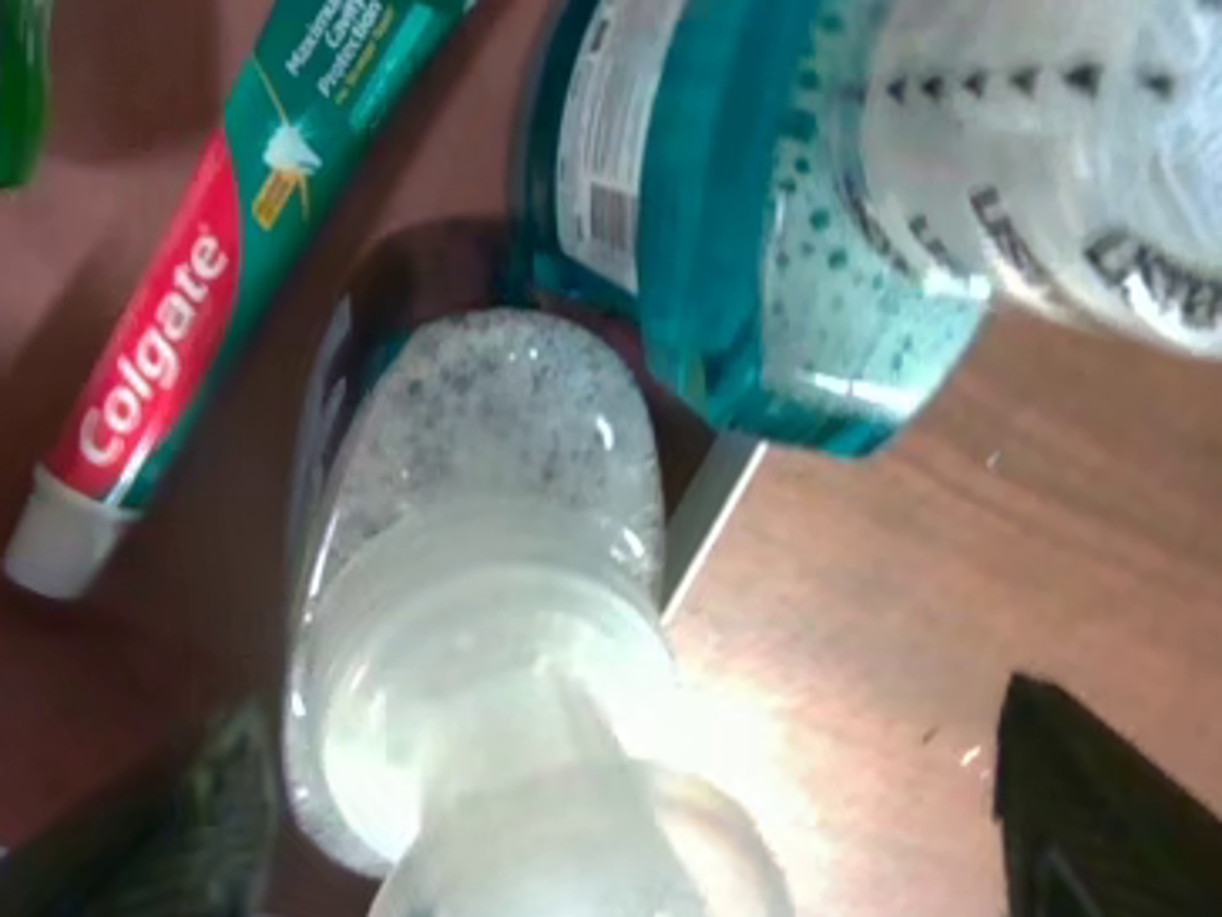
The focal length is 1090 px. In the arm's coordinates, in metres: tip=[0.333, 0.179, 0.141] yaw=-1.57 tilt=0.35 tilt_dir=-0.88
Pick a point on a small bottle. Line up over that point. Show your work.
Small bottle: pixel (485, 418)
Going straight down, the gripper lands at: (527, 625)
Error right in the picture: about 0.001 m
Error up in the picture: about 0.016 m
Picture right, in the arm's axes = (cos(yaw), sin(yaw)) = (cos(-1.57), sin(-1.57)) = (0.001, -1.000)
Picture up, in the arm's axes = (-sin(yaw), cos(yaw)) = (1.000, 0.001)
Move = error right * picture right + error up * picture up = 0.001 * (0.001, -1.000) + 0.016 * (1.000, 0.001) = (0.016, -0.001) m
Goal = tip + move = (0.333, 0.179) + (0.016, -0.001) = (0.349, 0.178) m
Distance to move = sqrt(0.016^2 + (-0.001)^2) = 0.016 m
Lined up already (within 0.02 m)? 0.016 < 0.02, so yes
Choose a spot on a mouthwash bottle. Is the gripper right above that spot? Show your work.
Mouthwash bottle: pixel (693, 223)
Going straight down, the gripper lands at: (527, 625)
Error right in the picture: about 0.018 m
Error up in the picture: about 0.044 m
Picture right, in the arm's axes = (cos(yaw), sin(yaw)) = (cos(-1.57), sin(-1.57)) = (0.001, -1.000)
Picture up, in the arm's axes = (-sin(yaw), cos(yaw)) = (1.000, 0.001)
Move = error right * picture right + error up * picture up = 0.018 * (0.001, -1.000) + 0.044 * (1.000, 0.001) = (0.044, -0.018) m
Goal = tip + move = (0.333, 0.179) + (0.044, -0.018) = (0.377, 0.161) m
Distance to move = sqrt(0.044^2 + (-0.018)^2) = 0.048 m
Lined up (within 0.02 m)? 0.048 >= 0.02, so no
